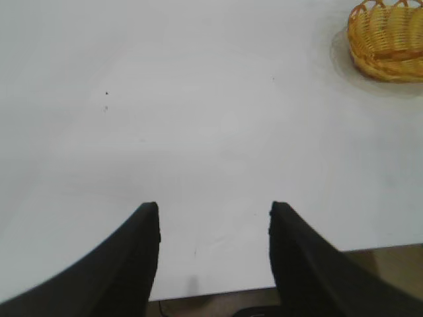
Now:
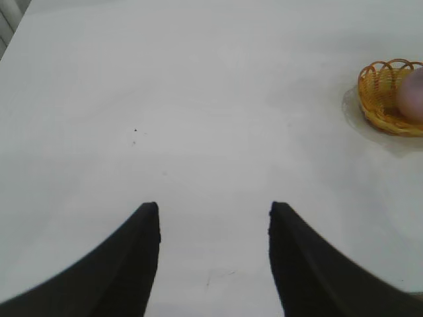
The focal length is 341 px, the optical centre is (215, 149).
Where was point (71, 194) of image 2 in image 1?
[43, 168]
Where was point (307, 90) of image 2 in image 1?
[292, 36]
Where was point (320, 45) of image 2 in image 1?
out of view
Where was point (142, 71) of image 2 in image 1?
[108, 23]
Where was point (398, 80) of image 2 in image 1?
[390, 20]
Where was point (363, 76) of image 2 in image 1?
[353, 16]
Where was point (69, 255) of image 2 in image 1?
[47, 234]
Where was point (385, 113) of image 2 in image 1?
[375, 59]
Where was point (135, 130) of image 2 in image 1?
[107, 93]
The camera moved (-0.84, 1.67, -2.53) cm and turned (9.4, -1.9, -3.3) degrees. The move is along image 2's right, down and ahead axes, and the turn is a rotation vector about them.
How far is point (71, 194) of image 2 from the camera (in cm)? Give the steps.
Match in image 1: (43, 168)
Lens distortion: small
Corrected for the turn = (43, 168) rotated by (-9.4, 1.9, 3.3) degrees = (51, 215)
Shift in y = 215 - 194 = 21 px
Pixels from centre = 215 - 149 = 66 px
Depth = (focal length * move down - pixels from centre * move ahead) / shift = (341 * 1.67 - 66 * (-2.53)) / 21 = (569.47 - (-166.98)) / 21 = 736.45 / 21 = 35.1 cm
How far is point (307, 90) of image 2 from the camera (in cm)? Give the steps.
Match in image 1: (292, 36)
Lens distortion: small
Corrected for the turn = (292, 36) rotated by (-9.4, 1.9, 3.3) degrees = (305, 99)
Shift in y = 99 - 90 = 9 px, too small to triangulate
Depth ~ 46.8 cm
